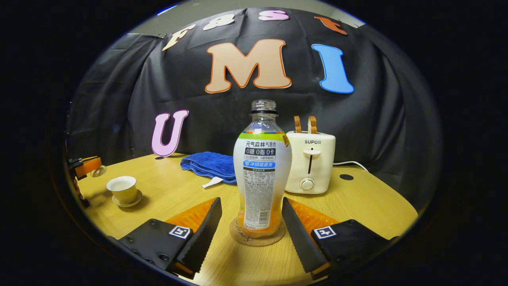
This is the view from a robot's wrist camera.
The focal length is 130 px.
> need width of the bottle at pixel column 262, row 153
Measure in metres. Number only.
0.056
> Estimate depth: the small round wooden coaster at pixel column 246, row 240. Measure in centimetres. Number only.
14.4
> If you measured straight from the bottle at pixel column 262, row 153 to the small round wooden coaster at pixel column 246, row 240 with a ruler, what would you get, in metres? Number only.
0.162
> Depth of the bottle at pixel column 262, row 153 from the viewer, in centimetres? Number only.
11.0
